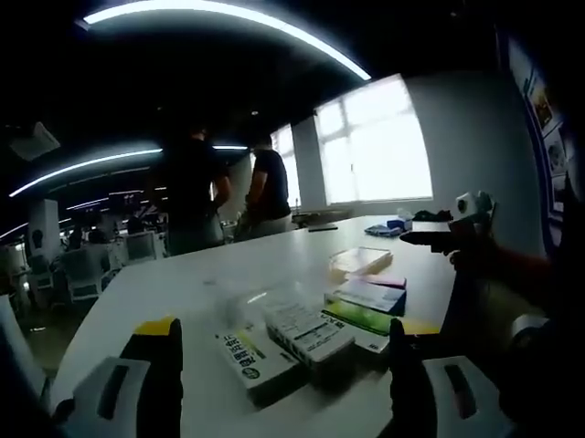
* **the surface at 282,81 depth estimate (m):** 2.24
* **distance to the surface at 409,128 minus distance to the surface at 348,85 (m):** -0.41
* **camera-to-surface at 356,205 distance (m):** 2.56
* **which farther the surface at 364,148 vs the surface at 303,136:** surface at 303,136
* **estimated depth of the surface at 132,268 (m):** 0.75
